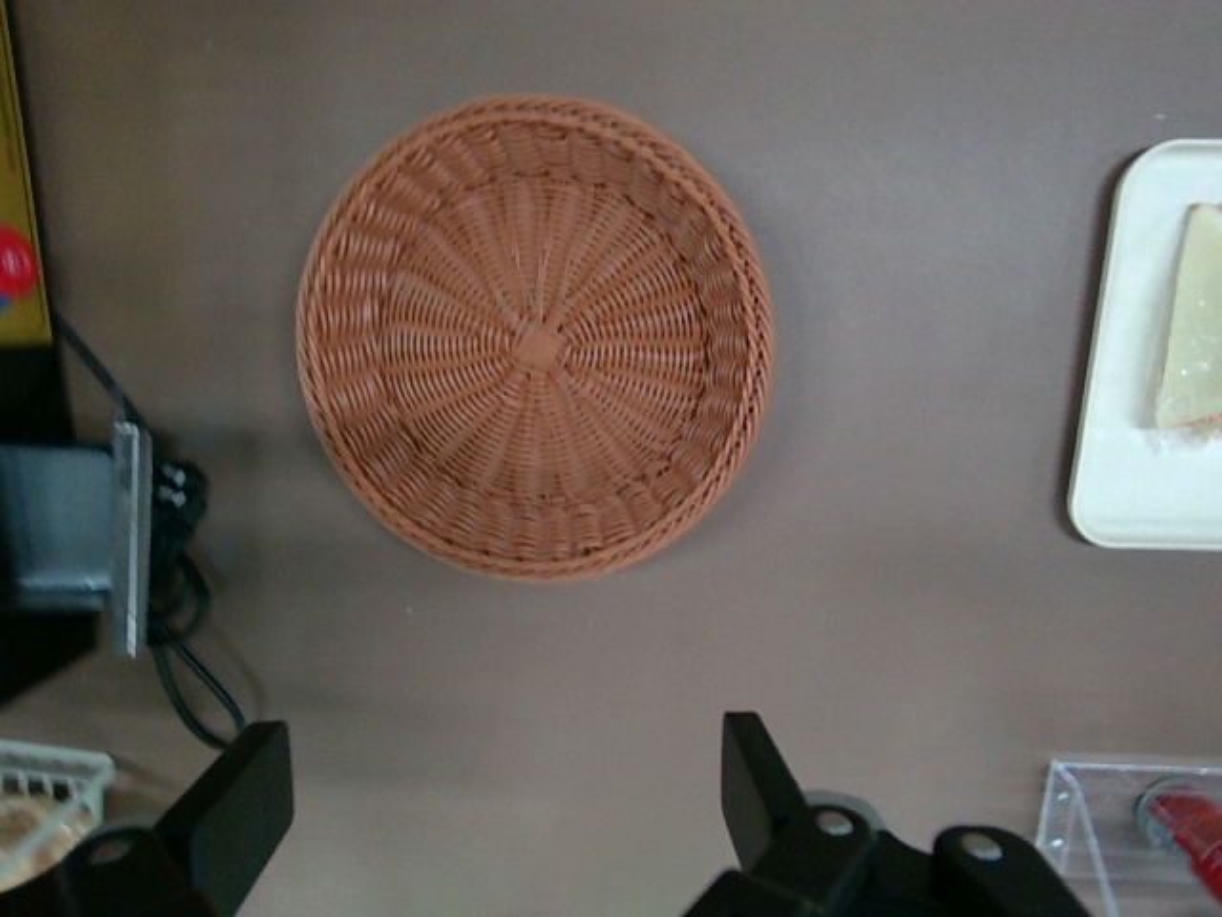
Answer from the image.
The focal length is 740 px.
The width across the round woven wicker basket works out to 287 mm.
The tray at (x=1142, y=486) has a depth from the camera of 509 mm.
